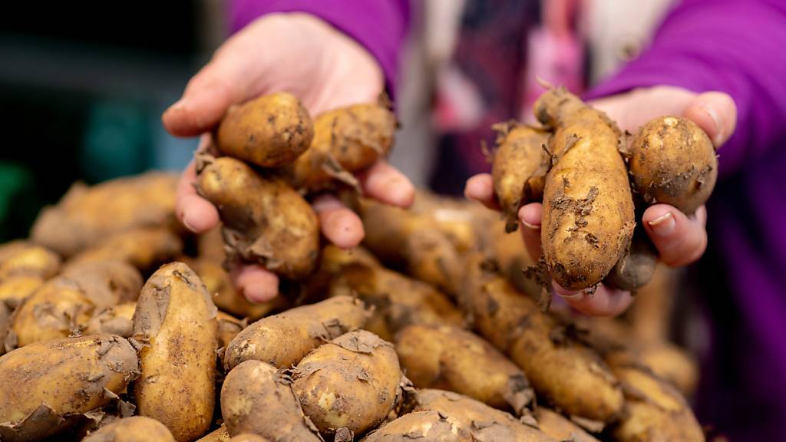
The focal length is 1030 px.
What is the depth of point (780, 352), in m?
0.75
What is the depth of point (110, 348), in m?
0.50
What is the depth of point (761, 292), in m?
0.76
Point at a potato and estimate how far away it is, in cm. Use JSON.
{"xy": [583, 192], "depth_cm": 51.2}
